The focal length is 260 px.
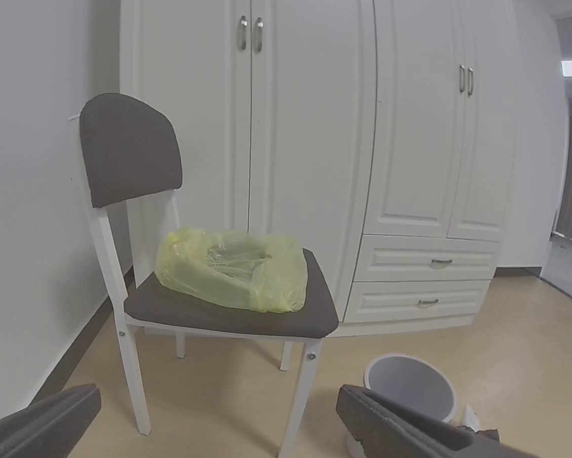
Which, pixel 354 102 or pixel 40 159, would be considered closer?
pixel 40 159

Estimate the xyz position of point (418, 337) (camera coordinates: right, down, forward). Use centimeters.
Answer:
(62.0, 46.3, 110.8)

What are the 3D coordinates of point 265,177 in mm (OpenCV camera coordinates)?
(-59, -159, 815)

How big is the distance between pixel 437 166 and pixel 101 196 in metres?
1.04

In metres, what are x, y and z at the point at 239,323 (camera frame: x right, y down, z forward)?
(-0.068, 0.146, 0.384)

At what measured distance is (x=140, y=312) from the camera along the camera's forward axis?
38.3cm

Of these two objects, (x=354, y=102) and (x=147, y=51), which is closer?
(x=147, y=51)

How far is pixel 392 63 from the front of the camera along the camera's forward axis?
0.80 meters

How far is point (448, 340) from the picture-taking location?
109.3 cm

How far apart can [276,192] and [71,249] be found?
729 millimetres

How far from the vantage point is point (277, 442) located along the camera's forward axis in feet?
1.84

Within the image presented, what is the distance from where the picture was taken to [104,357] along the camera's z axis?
714mm

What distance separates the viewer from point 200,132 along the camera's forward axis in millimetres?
736

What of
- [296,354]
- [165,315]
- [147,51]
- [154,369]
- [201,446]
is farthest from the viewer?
[296,354]

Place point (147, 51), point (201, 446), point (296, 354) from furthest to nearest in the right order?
point (296, 354) > point (147, 51) > point (201, 446)

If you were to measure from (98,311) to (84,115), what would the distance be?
0.87m

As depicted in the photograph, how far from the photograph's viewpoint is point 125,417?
0.52 m

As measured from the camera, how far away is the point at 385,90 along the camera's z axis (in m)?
0.82

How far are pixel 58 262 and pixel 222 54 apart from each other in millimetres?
819

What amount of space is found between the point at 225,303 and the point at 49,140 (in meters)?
0.77

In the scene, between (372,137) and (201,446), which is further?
(372,137)

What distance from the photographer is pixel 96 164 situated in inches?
12.93

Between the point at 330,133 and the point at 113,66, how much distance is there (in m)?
1.07
